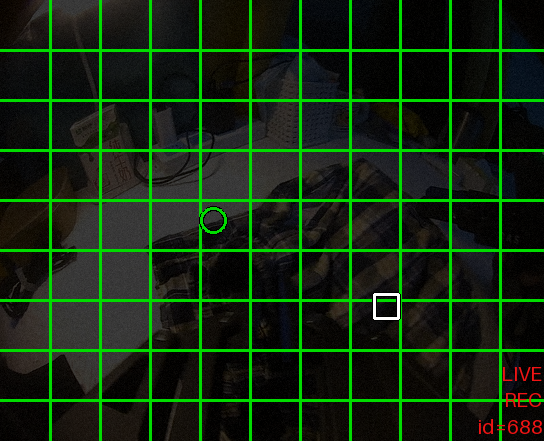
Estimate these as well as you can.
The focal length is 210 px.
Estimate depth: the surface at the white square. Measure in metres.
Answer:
0.107
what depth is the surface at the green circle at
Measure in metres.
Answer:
0.216
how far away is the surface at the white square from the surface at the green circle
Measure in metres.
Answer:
0.179
